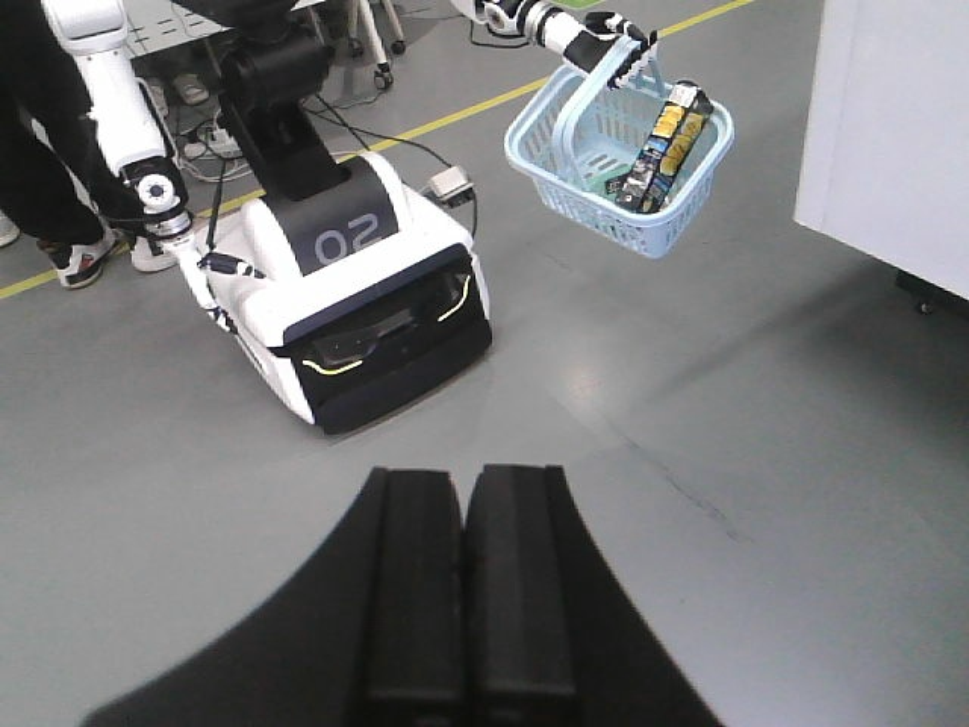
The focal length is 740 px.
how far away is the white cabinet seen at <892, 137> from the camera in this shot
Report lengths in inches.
Looks like 37.8 inches.

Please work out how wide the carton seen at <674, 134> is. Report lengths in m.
roughly 0.063 metres

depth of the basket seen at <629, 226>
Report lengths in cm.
Looks like 107.2 centimetres.

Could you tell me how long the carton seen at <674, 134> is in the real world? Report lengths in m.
Somewhere around 0.190 metres.

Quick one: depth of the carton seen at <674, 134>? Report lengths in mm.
Close to 1048 millimetres.

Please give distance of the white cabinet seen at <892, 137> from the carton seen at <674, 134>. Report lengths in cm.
Around 27.0 centimetres, point to point.

